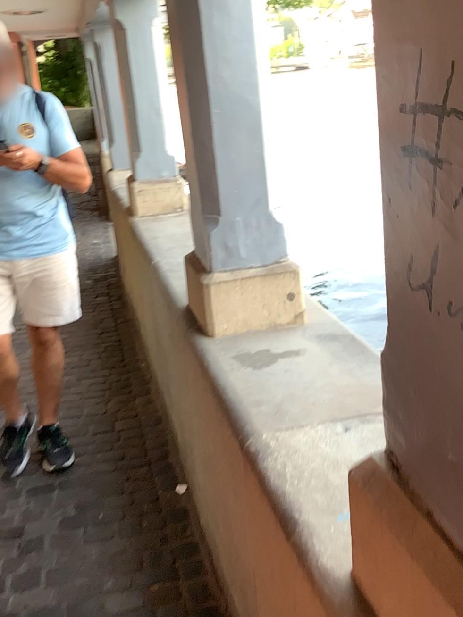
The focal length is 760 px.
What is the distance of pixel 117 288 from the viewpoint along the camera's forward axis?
429cm

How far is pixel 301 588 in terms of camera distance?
1197mm

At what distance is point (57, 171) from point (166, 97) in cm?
116

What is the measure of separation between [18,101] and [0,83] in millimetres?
81

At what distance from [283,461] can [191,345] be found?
0.73 meters

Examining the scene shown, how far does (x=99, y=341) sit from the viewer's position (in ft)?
13.7

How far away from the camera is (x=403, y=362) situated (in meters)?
0.91

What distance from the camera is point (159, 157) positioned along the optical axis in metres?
3.81

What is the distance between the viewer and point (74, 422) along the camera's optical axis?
3.26 m

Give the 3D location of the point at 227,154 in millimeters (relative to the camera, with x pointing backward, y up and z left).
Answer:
(-1989, 409, 12)

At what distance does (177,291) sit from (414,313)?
1.84 meters

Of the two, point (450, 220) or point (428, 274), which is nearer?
point (450, 220)

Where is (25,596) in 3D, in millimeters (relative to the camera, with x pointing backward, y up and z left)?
(-2201, -825, 592)

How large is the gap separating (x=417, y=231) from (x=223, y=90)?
1.26 m

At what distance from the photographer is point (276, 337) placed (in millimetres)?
2053

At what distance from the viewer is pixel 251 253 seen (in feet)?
6.82

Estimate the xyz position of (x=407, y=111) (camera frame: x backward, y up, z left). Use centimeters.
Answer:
(-77, 20, -18)

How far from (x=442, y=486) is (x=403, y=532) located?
3.5 inches

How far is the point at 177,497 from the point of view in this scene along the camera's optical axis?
2626 millimetres
